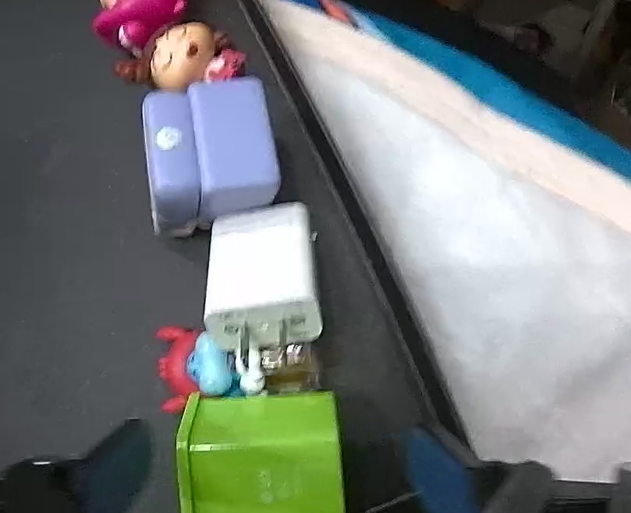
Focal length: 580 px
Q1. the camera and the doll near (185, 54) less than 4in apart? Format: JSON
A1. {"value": false}

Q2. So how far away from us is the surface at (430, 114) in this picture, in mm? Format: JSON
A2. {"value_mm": 213}

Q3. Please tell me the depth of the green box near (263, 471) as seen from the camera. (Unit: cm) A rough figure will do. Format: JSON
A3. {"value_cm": 15}

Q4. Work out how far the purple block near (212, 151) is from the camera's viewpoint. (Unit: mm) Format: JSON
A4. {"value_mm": 184}

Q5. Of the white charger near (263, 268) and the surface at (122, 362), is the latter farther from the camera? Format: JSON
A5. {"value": true}

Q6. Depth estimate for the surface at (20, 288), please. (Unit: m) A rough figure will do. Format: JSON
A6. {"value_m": 0.22}

